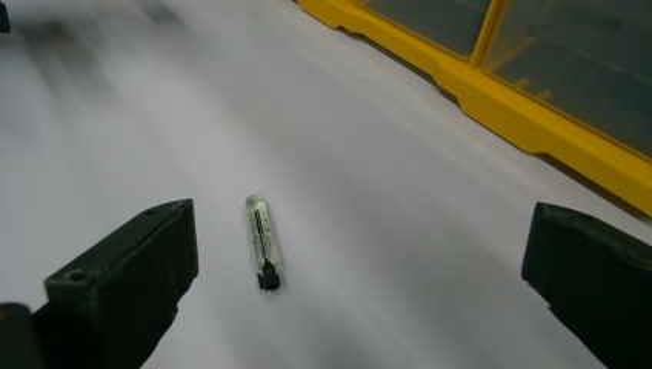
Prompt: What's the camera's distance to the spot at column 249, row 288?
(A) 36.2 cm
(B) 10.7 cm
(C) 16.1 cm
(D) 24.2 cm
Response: (C)

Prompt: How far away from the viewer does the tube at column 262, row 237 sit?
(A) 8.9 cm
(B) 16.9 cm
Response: (B)

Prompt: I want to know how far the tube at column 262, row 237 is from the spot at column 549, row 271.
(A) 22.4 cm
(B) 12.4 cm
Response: (B)

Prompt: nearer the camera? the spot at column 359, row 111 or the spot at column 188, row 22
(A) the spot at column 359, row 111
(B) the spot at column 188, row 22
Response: (A)

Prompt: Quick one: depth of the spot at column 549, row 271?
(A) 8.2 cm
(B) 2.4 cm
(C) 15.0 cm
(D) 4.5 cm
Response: (A)

